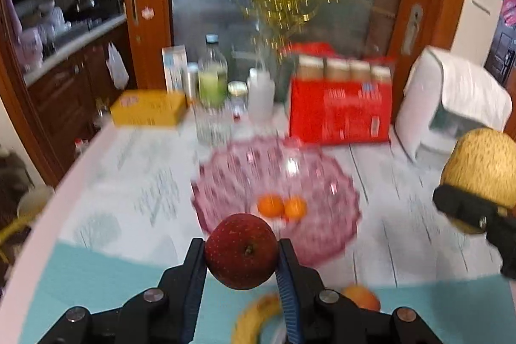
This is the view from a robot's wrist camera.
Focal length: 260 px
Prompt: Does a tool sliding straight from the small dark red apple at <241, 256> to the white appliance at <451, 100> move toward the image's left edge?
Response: no

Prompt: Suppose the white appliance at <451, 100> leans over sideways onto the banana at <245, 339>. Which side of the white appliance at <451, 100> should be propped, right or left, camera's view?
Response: left

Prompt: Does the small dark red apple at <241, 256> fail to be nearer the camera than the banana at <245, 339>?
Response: no

